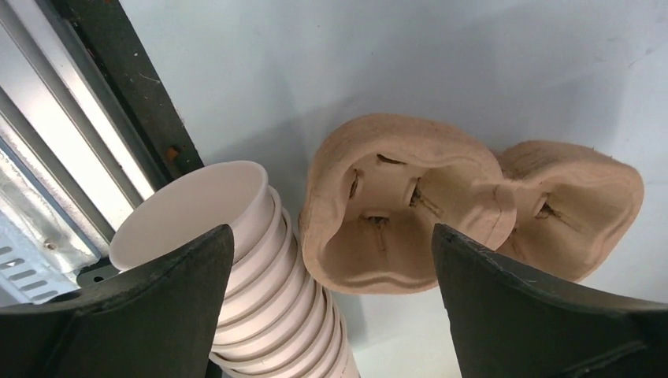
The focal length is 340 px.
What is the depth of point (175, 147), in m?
0.227
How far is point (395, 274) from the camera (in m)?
0.207
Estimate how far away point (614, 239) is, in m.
0.227
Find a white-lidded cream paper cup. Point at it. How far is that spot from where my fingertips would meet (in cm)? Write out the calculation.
Where the fingertips would meet: at (332, 230), depth ≈ 14.9 cm
White-lidded cream paper cup: at (219, 196), depth ≈ 18.9 cm
Forward = object depth - fingertip depth = 18.9 - 14.9 = 4.0 cm
Right of the fingertips ≈ -6.4 cm
Down from the fingertips ≈ -1.4 cm
Straight-line distance = sqrt(forward^2 + right^2 + down^2) = sqrt(4.0^2 + (-6.4)^2 + (-1.4)^2) = 7.7 cm
